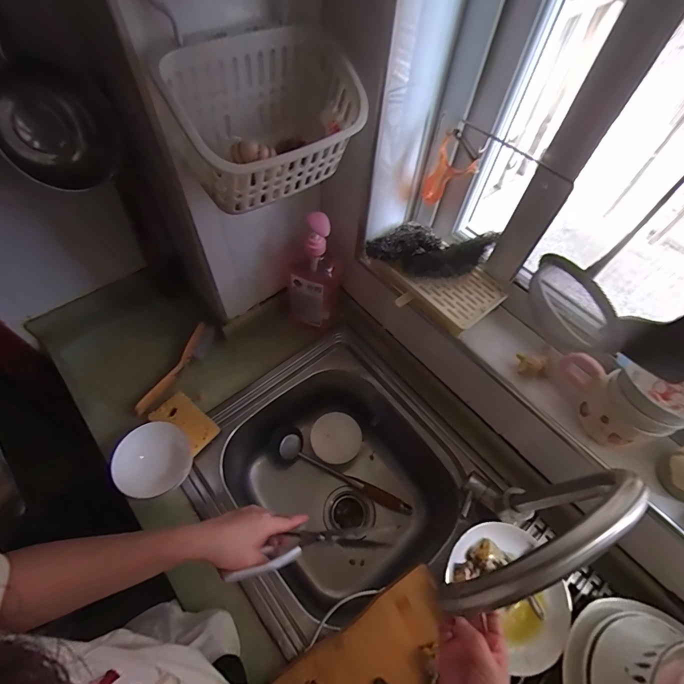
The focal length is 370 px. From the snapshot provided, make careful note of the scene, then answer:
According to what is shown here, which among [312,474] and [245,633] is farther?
[312,474]

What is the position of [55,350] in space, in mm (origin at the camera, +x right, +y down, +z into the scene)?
(-588, 17, 755)

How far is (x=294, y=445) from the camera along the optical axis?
0.83m

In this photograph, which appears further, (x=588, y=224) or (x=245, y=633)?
(x=245, y=633)

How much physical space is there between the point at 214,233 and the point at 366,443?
57.1cm

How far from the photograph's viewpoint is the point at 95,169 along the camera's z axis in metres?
0.57

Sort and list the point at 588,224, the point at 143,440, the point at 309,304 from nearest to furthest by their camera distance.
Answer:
the point at 588,224
the point at 143,440
the point at 309,304

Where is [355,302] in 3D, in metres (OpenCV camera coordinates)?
(0.027, -0.080, 0.744)

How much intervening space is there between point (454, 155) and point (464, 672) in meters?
0.65

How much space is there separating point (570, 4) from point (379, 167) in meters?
0.53

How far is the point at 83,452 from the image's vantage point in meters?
0.64

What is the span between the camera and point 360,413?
868 millimetres

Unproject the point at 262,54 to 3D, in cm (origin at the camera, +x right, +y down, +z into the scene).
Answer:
(-9.4, -33.7, 43.2)

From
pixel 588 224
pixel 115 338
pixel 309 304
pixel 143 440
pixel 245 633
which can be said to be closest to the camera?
pixel 588 224

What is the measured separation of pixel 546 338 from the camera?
23.18 inches

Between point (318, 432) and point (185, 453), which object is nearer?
point (185, 453)

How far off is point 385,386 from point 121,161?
0.60 m

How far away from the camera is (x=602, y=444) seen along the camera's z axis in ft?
1.65

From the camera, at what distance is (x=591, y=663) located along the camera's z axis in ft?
1.56

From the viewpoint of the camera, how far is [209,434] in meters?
0.66

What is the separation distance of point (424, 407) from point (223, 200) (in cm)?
53.1

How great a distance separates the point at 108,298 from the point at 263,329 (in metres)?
0.36

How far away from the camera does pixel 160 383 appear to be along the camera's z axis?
0.68 metres
